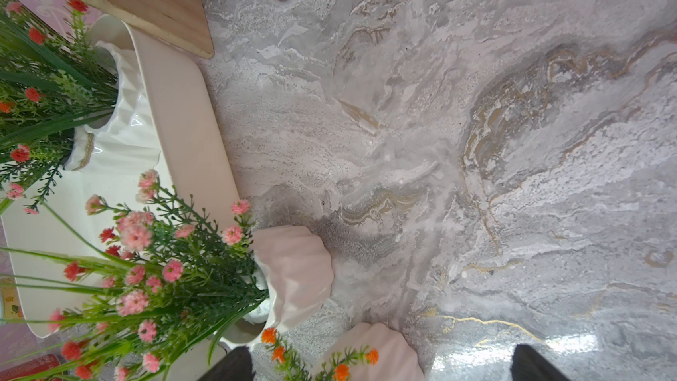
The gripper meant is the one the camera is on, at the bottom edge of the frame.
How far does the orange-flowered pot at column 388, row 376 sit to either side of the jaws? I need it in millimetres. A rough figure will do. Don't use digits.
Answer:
right by six millimetres
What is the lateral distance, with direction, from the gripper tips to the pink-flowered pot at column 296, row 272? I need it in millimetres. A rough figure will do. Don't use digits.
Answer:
left by sixty-eight millimetres
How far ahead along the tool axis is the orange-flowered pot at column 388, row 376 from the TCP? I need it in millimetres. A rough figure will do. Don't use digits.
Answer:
sixty-three millimetres
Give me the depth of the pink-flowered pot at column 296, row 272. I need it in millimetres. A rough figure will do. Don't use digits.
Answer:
two hundred twenty-one millimetres
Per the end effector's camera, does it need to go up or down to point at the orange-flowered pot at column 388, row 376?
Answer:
down
